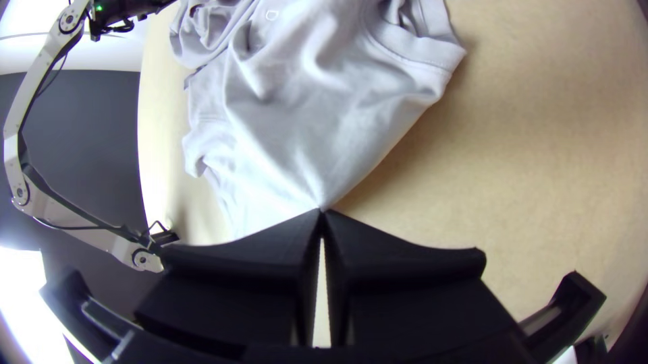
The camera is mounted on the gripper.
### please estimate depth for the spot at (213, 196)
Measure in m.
0.281 metres

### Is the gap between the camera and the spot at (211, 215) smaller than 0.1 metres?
no

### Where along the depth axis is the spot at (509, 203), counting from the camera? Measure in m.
0.116 metres

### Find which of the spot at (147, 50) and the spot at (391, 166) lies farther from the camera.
the spot at (147, 50)

